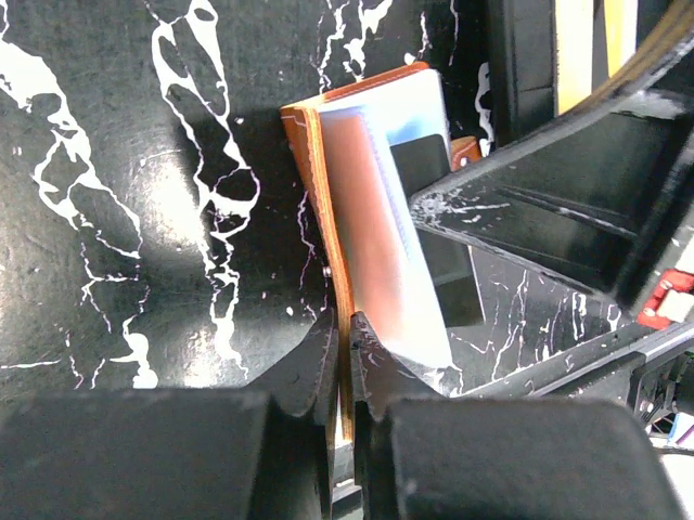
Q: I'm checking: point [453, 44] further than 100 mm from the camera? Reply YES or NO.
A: YES
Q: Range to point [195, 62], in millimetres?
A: Estimated at 152 mm.
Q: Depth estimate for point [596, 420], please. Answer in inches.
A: The depth is 1.3 in.
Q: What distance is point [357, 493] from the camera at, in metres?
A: Maybe 0.067 m.
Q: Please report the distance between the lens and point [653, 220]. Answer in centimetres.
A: It's roughly 12.6 cm from the lens.
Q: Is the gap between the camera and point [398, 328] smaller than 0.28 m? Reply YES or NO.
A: YES
